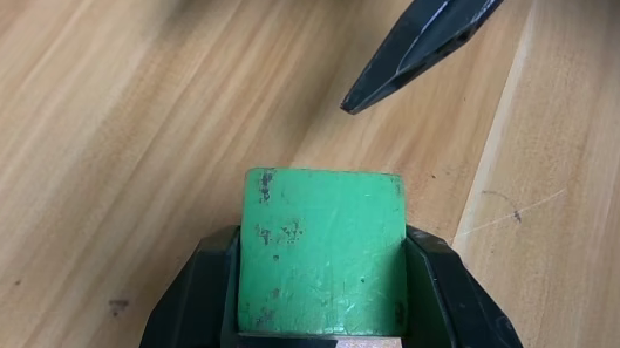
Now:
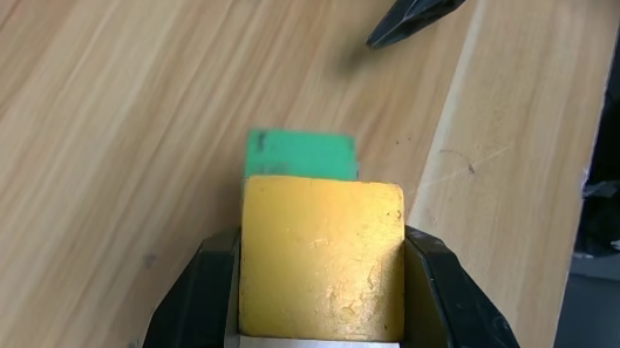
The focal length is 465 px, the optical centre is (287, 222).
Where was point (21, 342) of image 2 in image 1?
out of view
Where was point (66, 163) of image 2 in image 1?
[21, 172]
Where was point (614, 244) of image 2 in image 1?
hidden
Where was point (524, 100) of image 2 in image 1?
[577, 138]
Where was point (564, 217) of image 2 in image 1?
out of view
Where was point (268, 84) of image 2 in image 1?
[283, 95]
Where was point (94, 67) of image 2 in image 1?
[69, 55]
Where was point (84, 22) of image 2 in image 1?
[62, 0]
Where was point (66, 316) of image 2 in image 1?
out of view
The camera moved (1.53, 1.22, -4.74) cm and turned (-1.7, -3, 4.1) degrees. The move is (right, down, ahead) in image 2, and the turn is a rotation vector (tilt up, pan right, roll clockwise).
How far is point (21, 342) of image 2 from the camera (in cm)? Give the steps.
Same point in image 1: out of view, so can't triangulate
Depth ≈ 21.4 cm
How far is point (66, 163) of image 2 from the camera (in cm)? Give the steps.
Same point in image 1: (21, 172)
Lens distortion: small
With the camera's turn undone = (21, 172) rotated by (1.7, 3, -4.1) degrees = (48, 177)
Disparity in x = 48 - 66 = -18 px
Pixels from centre = 48 - 287 = -239 px
Depth = (focal length · move right - pixels from centre · move ahead) / disparity = (465 · 1.53 - (-239) · (-4.74)) / (-18) = (711.45 - 1132.86) / (-18) = -421.41 / (-18) = 23.4 cm
